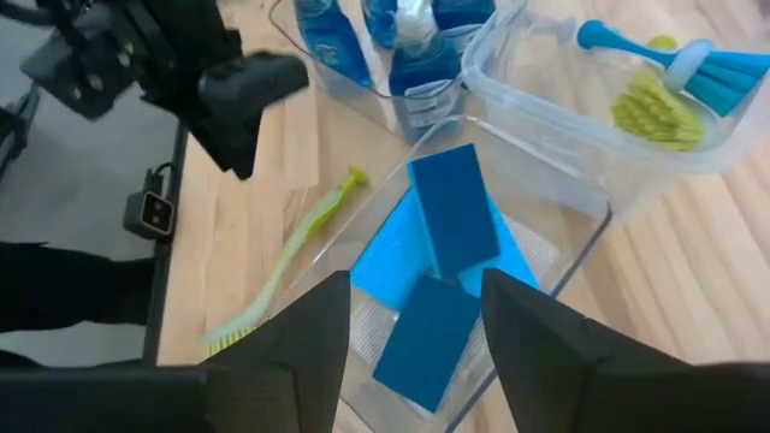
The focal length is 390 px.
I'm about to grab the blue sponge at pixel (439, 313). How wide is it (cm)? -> Approximately 6.1 centimetres.
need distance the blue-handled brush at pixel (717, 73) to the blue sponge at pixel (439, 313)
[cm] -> Around 25.3 centimetres, point to point.
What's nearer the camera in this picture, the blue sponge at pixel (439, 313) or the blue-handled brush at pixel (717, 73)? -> The blue-handled brush is nearer the lens.
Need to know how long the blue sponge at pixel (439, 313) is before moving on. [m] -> 0.102 metres.
